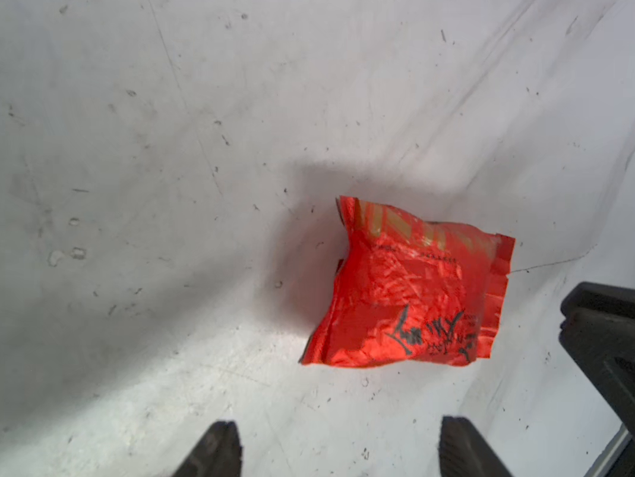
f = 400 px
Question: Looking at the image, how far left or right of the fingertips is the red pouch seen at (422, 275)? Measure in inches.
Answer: 1.3 inches to the right

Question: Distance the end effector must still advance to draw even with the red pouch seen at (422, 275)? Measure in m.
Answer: 0.051 meters

